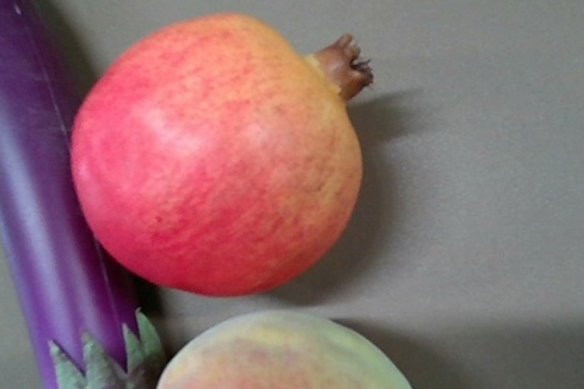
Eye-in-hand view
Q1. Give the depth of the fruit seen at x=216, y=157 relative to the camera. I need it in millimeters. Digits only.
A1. 130

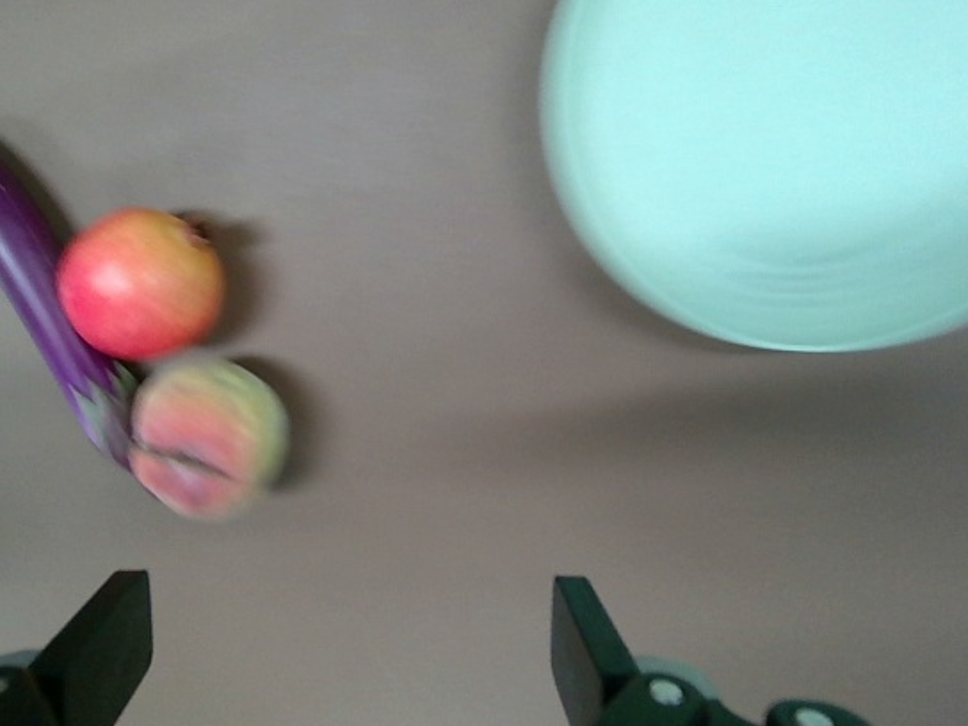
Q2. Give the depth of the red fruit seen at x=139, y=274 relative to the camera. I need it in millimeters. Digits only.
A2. 335

